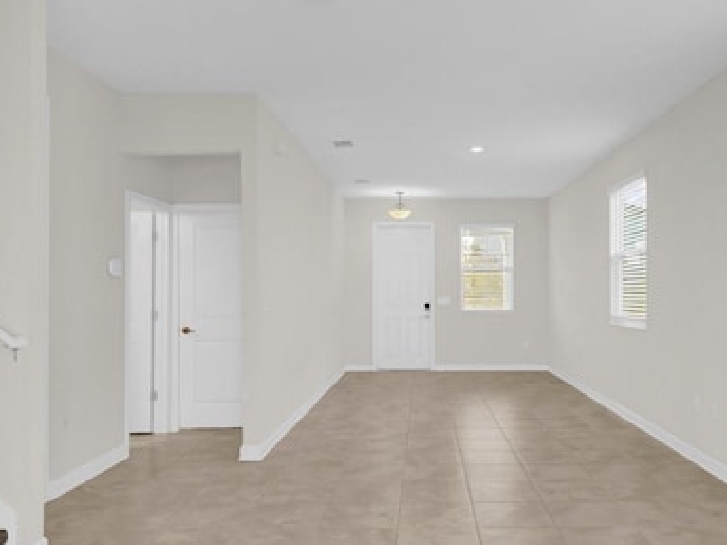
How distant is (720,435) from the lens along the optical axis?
3.88m

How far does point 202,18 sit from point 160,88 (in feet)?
4.52

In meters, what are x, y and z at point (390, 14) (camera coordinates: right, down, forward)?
(0.15, -1.38, 3.33)

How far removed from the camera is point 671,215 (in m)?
4.77

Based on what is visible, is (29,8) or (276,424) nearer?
(29,8)

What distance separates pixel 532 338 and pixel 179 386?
18.7 feet

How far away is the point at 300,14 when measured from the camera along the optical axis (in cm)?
339

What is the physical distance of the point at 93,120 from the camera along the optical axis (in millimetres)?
4541

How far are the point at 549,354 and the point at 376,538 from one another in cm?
679

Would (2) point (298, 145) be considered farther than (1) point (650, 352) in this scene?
Yes

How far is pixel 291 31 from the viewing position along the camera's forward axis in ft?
11.9

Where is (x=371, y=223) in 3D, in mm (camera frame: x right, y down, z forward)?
(154, -769, 9769)

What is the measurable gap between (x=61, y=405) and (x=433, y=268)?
637 centimetres

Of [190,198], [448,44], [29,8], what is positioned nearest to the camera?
[29,8]

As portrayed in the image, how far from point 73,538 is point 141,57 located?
2.86m

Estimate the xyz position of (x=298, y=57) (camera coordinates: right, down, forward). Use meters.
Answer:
(-0.39, -1.35, 4.00)

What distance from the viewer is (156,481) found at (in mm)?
4304

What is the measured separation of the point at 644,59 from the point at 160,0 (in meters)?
2.85

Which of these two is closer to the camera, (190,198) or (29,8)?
(29,8)

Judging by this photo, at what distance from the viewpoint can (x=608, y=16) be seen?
127 inches

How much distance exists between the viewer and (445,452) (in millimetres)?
4781

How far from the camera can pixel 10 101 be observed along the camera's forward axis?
3.05 metres

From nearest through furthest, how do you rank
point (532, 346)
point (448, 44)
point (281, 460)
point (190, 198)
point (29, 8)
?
point (29, 8)
point (448, 44)
point (281, 460)
point (190, 198)
point (532, 346)
